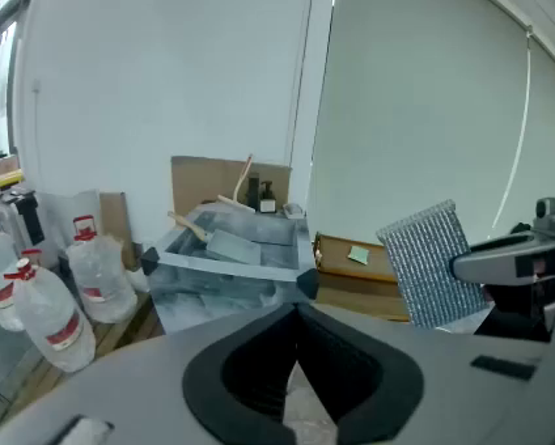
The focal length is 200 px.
Please report the distance between the lens and the scrubber @ (433,266). Measure in inches.
=> 6.6
i need the depth for point (444,149)
Measure in inches.
=> 33.9
Depth of point (282,291) from the viewer, in inches?
=> 20.5
Tell me the distance from the viewpoint to point (255,191). Measure in inches.
=> 33.5
Of the two, point (278,29) and point (444,220), which one is farther back?
=> point (278,29)
Distance from the scrubber @ (433,266) to point (365,262), in inches?
=> 28.6
Checking: how far is point (268,109) from my camera right now, in inches?
=> 32.0
What's the depth of point (365,262) in this frame, in inches?
=> 33.0
